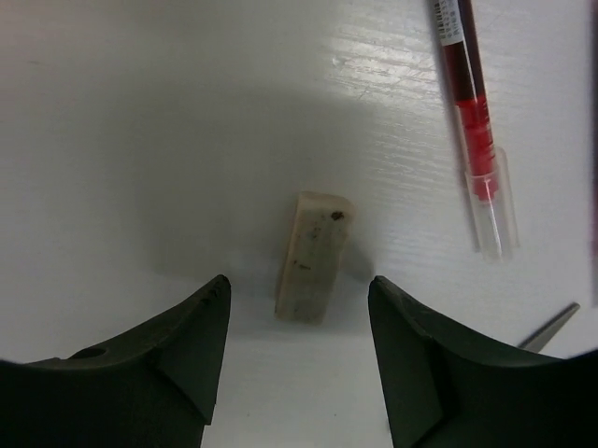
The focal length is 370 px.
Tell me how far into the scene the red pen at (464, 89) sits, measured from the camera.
about 11.5 centimetres
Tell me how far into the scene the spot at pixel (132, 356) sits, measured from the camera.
about 7.0 centimetres
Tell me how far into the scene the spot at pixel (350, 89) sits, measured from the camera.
about 12.0 centimetres
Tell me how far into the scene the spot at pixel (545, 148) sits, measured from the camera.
about 13.1 centimetres
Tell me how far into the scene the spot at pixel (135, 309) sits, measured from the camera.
about 15.8 centimetres
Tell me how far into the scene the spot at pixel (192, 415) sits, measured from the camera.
about 9.6 centimetres
